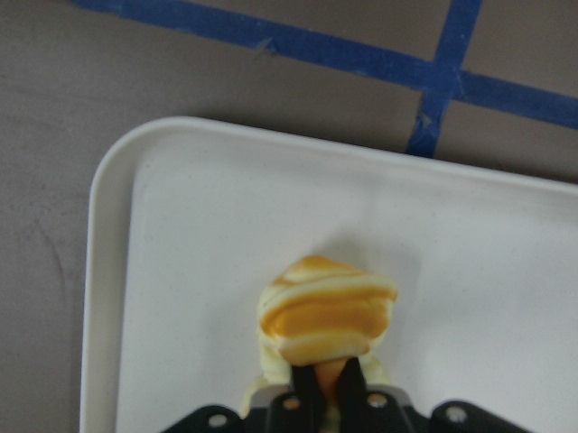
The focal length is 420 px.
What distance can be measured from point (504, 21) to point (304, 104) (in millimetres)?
71

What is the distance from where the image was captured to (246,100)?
14.9cm

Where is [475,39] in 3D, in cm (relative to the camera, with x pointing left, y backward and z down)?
(-6.2, -14.1, -6.0)

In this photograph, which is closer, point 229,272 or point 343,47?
point 343,47

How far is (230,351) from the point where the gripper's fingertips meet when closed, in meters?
0.039

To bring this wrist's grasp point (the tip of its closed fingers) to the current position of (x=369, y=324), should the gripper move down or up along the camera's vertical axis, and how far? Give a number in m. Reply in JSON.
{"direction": "up", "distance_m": 0.023}

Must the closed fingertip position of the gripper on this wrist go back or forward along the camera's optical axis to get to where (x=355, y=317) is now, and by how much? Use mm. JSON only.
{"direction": "back", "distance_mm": 25}

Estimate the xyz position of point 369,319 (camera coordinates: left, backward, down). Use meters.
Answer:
(-0.025, -0.135, 0.033)

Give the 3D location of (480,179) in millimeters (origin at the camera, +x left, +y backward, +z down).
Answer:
(-66, -147, -13)

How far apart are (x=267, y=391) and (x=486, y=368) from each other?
97 mm

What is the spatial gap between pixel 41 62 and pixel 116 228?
0.065m

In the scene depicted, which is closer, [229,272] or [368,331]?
[368,331]

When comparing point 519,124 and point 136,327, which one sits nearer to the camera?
point 519,124

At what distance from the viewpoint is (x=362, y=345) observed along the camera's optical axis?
133mm

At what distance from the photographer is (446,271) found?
16.0 centimetres

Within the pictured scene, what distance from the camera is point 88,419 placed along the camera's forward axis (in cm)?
17.5

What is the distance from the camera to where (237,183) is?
155 millimetres

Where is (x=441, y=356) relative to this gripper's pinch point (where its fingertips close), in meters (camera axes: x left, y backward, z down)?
(-0.049, -0.009, -0.001)

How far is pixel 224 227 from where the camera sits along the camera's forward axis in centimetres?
16.0

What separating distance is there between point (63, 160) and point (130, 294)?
58 mm

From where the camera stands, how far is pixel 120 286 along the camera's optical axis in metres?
0.166

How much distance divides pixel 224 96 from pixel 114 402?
13.8 cm

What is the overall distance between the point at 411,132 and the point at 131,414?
165 mm

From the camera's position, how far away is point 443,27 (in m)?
0.140

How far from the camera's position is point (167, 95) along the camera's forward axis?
5.92 inches
